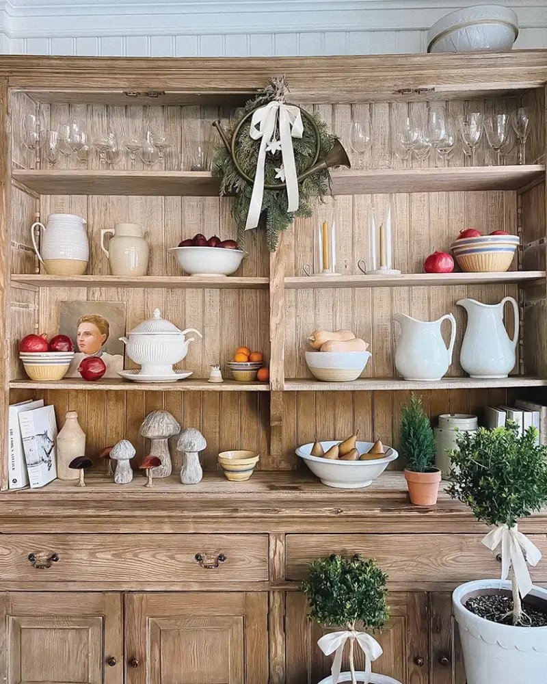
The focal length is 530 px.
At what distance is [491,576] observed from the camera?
5.59 feet

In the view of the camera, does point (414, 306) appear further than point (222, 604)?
Yes

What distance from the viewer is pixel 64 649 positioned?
1.73 m

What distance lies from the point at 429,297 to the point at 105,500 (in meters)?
1.45

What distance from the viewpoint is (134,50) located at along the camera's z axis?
7.38 ft

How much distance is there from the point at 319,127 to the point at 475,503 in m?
1.35

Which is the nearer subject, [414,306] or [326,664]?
[326,664]

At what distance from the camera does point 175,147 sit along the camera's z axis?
214 cm

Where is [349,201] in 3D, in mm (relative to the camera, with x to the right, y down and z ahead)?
(308, -573, 2156)

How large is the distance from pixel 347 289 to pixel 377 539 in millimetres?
964

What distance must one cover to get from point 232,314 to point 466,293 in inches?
37.6

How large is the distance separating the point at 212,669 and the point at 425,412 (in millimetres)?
1209

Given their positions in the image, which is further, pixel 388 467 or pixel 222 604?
pixel 388 467

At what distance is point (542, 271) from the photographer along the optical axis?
1889 millimetres

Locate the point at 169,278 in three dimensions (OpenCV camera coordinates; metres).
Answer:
(-0.37, -0.23, 1.91)

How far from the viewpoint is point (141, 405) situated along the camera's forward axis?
2160mm

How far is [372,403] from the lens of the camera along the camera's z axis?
2.16 m

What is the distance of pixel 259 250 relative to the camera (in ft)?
7.06

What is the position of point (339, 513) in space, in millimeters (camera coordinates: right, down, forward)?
(212, 550, 1699)

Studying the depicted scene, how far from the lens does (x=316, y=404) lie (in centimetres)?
216

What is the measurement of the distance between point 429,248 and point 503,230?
30cm
